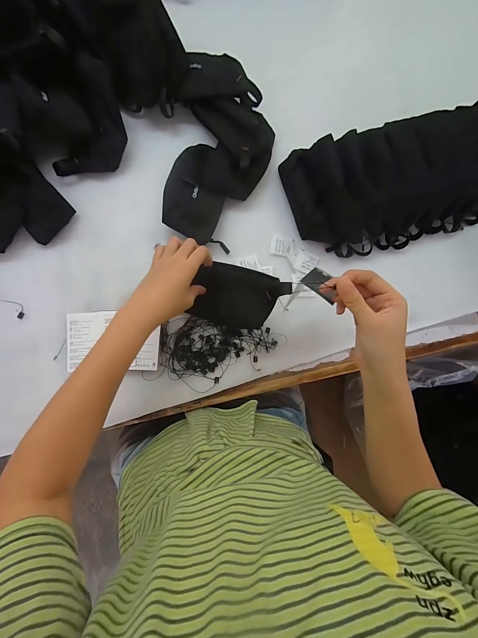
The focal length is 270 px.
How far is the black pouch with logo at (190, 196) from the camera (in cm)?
47.2
